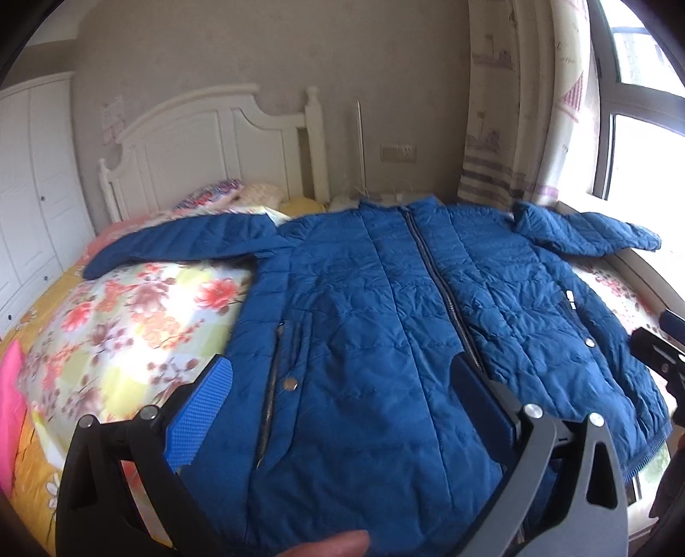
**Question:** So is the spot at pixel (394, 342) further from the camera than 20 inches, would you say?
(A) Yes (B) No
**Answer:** B

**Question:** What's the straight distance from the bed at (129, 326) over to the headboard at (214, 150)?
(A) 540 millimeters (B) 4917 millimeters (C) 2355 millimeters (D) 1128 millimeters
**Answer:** D

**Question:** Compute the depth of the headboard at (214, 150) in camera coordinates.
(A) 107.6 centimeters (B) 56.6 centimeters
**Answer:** A

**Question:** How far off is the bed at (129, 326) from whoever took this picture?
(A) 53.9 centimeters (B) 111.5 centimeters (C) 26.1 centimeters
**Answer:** C

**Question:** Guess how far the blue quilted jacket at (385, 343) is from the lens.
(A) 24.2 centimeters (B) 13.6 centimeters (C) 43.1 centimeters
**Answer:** A

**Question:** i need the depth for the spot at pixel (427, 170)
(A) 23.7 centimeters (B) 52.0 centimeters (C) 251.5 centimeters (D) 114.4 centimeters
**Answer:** D

